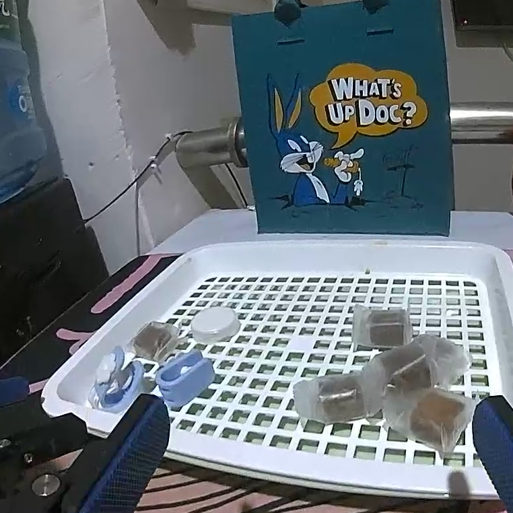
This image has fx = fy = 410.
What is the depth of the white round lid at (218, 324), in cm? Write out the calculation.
Real size ≈ 4.0 cm
Edge pixels: (191, 332), (239, 318)
Size in the image = sqrt((239 - 191)^2 + (332 - 318)^2) = 50 px
Distance from the camera = focal length * real size / size in the image = 410 * 4.0 / 50 = 32.8 cm
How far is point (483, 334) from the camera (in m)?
0.280
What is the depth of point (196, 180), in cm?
69.2
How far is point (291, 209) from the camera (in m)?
0.537
